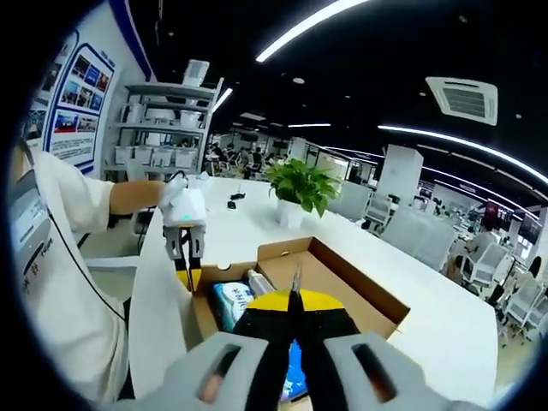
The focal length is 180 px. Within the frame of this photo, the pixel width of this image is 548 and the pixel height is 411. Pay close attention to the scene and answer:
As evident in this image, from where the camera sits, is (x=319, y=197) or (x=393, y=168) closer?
(x=319, y=197)

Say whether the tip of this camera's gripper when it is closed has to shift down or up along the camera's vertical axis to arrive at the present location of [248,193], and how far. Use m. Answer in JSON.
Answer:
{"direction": "up", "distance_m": 0.183}

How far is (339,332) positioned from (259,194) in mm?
1387

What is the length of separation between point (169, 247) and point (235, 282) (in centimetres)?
16.9

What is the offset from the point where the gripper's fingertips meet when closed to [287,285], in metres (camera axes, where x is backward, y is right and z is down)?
(-0.201, -0.012, 0.094)

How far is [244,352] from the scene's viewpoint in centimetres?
4.8

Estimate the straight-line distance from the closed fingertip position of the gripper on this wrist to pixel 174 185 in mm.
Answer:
232

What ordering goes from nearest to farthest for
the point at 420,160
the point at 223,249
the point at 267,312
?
the point at 267,312 → the point at 223,249 → the point at 420,160

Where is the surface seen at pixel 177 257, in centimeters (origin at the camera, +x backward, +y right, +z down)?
(-27.3, -19.9, 8.7)

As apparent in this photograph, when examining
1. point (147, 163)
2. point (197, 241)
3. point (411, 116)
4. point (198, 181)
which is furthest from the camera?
point (411, 116)

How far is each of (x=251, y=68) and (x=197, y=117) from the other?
5.005ft

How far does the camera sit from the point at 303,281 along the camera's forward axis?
13.77 inches

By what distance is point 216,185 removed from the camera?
1425 millimetres

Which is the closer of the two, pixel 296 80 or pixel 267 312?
pixel 267 312

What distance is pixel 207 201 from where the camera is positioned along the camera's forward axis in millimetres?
984

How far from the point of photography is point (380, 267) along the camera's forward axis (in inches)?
26.36

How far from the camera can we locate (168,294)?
0.309m

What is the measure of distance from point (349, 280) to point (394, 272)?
0.443 meters

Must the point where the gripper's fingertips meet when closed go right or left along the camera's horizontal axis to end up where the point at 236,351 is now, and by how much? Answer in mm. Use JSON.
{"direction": "left", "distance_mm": 31}

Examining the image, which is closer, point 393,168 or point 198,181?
point 198,181

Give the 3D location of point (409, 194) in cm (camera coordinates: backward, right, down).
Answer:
(-426.9, 347.5, -40.8)

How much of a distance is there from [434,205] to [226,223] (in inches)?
208.97

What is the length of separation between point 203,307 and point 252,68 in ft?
11.963

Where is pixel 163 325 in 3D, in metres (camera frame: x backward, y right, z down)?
(-0.229, -0.241, 0.226)

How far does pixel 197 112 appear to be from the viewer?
204.6cm

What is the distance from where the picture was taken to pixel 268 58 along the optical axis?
2.128m

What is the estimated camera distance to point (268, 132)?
4.992 m
